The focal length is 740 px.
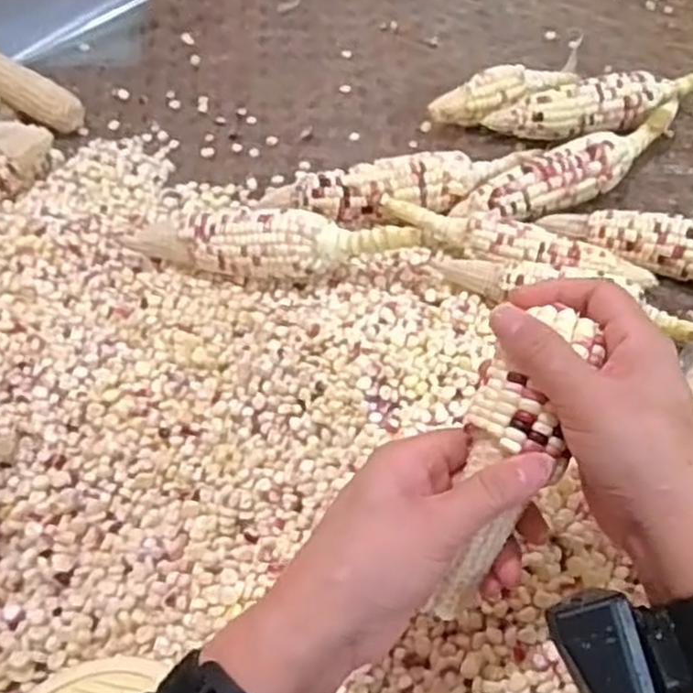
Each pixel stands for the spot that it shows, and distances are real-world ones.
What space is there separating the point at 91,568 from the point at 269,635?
0.731 feet

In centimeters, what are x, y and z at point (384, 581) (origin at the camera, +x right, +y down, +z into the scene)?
(1.6, 9.4, 28.5)

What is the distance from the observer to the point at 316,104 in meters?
0.79

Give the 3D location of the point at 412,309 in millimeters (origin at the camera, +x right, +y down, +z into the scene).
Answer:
(55, -25, 576)

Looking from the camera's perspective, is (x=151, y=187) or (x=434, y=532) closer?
(x=434, y=532)

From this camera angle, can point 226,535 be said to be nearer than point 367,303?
Yes

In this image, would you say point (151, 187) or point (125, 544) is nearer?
point (125, 544)

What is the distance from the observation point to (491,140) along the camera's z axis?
28.35 inches

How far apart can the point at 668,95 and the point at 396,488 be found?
57.6cm

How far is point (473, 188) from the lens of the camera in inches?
24.95

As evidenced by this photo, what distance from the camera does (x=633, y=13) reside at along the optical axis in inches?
34.11

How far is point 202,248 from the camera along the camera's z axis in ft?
1.96

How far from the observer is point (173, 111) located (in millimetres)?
829

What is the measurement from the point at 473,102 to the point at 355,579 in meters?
0.55

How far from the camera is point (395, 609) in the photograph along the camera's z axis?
289mm

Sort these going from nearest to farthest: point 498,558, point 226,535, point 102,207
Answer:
point 498,558 → point 226,535 → point 102,207

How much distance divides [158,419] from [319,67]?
471mm

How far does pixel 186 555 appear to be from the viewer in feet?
1.51

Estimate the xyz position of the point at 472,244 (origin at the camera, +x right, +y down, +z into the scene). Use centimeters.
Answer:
(10.4, -7.8, 59.0)

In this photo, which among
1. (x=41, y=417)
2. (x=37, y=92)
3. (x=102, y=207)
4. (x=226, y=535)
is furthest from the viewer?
(x=37, y=92)

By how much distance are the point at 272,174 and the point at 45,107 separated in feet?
0.78

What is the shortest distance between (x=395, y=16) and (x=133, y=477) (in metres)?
0.64

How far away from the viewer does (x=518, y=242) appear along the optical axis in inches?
22.82
